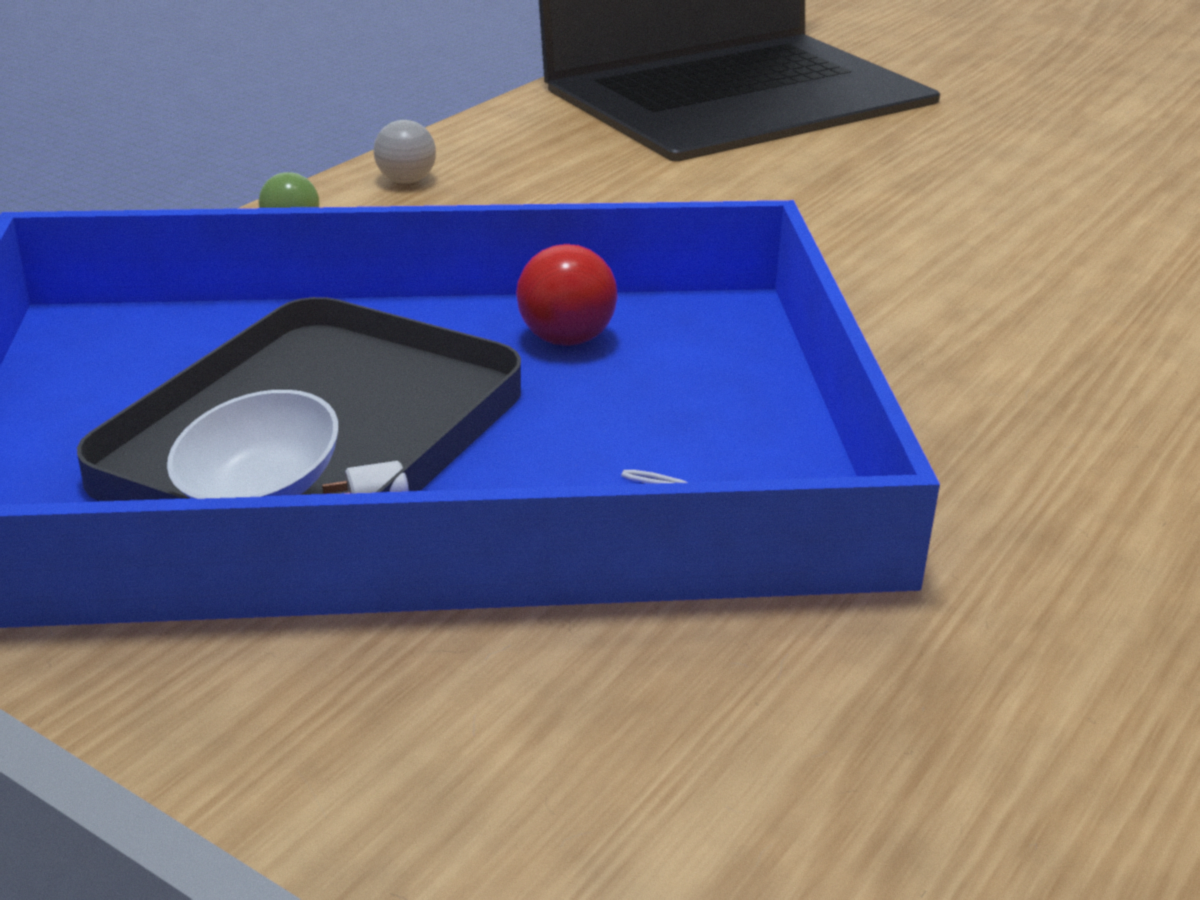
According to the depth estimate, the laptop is 5.3 ft from the camera.
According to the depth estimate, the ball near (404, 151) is 4.4 ft from the camera.
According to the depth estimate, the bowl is 3.0 ft from the camera.
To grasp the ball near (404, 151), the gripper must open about 0.2 ft.
